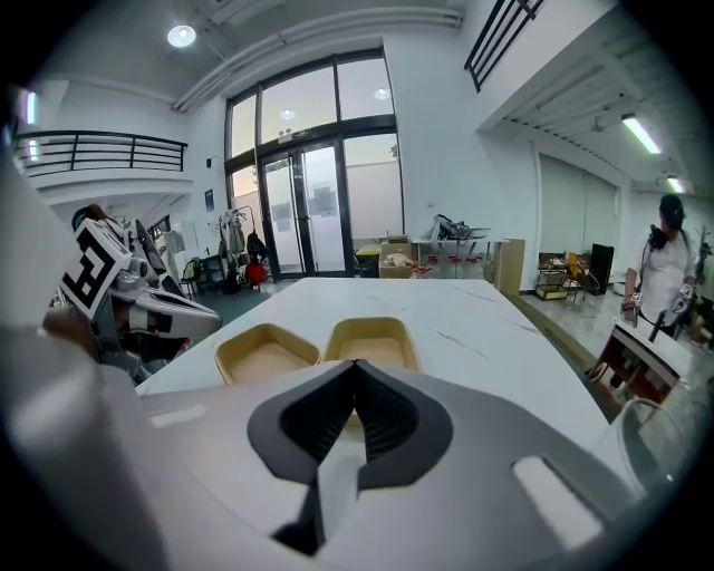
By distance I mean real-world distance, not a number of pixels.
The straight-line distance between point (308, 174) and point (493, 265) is 3.22 metres.
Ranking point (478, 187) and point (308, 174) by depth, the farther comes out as point (308, 174).
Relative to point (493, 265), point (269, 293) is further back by 0.65 metres.
